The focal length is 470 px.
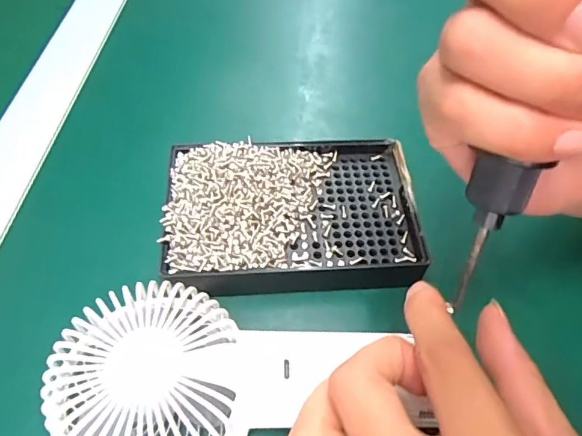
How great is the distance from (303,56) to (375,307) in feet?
0.702

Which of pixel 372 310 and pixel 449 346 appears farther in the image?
pixel 372 310

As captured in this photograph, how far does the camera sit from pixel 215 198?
9.79 inches

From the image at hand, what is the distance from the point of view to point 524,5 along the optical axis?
0.400 feet

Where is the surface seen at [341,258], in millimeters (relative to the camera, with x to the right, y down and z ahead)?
(27, 22, 248)

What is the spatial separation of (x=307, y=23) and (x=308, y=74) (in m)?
0.066

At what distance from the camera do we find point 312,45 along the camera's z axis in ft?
1.234

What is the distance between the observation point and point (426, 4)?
0.422 meters

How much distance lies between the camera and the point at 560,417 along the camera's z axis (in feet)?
0.537

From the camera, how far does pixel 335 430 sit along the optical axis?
153mm

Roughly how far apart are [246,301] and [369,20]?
0.278 m

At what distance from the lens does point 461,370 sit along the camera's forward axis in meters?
0.150

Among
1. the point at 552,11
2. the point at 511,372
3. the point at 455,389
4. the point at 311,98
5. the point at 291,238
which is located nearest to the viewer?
the point at 552,11

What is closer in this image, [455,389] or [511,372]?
[455,389]

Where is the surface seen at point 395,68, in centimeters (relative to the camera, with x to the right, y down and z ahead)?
(8.3, -11.8, 36.8)

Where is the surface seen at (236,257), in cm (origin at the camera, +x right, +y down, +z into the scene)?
(-2.7, 2.0, 23.4)

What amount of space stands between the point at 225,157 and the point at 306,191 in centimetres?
5.1

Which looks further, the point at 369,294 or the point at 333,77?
the point at 333,77

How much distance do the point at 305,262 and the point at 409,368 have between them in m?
0.091

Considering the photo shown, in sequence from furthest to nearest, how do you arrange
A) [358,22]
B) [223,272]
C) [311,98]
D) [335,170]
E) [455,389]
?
1. [358,22]
2. [311,98]
3. [335,170]
4. [223,272]
5. [455,389]

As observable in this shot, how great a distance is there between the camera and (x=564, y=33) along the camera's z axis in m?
0.124

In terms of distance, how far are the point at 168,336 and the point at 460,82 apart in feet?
0.475

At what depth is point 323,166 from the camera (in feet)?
0.931
